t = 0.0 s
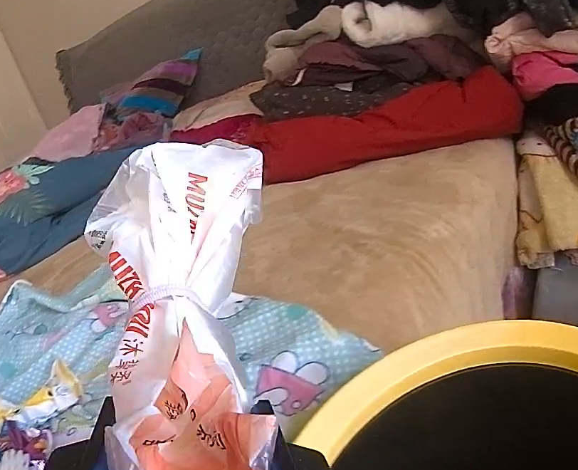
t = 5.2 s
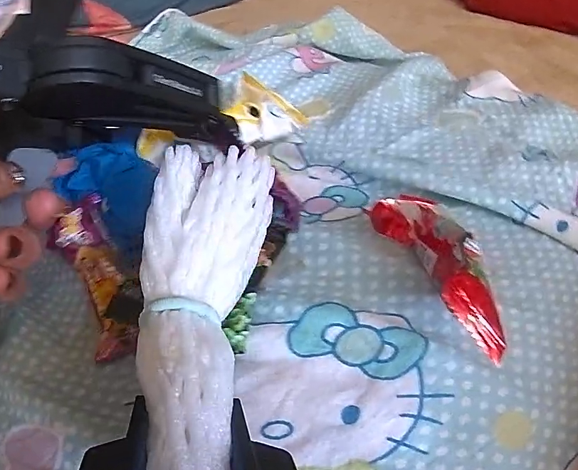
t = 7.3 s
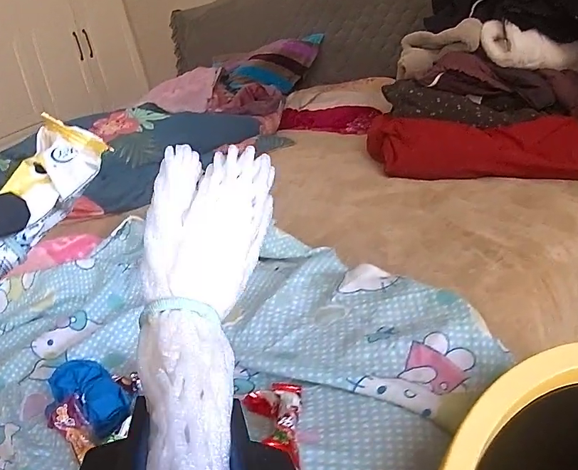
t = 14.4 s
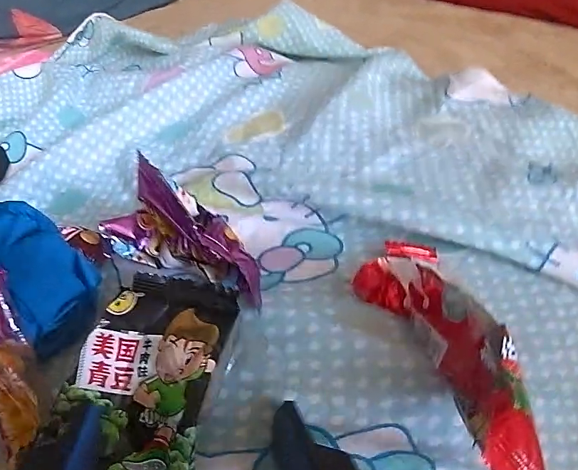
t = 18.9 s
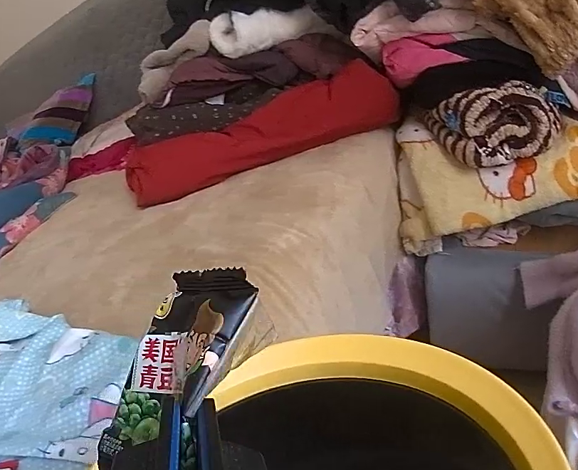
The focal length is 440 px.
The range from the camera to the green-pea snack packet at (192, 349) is 122 mm.
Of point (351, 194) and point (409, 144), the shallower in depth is point (351, 194).
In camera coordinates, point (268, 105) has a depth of 759 mm.
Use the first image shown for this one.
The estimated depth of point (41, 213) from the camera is 883 mm.
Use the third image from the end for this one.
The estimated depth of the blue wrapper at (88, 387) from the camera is 290 mm.
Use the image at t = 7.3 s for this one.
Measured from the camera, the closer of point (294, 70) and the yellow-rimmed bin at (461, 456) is the yellow-rimmed bin at (461, 456).
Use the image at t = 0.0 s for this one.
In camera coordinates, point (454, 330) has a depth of 267 mm.
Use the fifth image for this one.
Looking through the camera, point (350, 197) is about 614 mm away.
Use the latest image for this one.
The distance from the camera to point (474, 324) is 670 mm.
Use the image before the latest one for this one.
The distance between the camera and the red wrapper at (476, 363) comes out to 99 mm.
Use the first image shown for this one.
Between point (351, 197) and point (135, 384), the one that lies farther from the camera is point (351, 197).
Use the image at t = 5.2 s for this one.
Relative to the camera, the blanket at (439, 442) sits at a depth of 127 mm.
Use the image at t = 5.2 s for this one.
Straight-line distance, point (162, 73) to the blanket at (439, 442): 166 mm.
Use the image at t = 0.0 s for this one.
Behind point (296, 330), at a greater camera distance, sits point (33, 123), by 2359 mm.
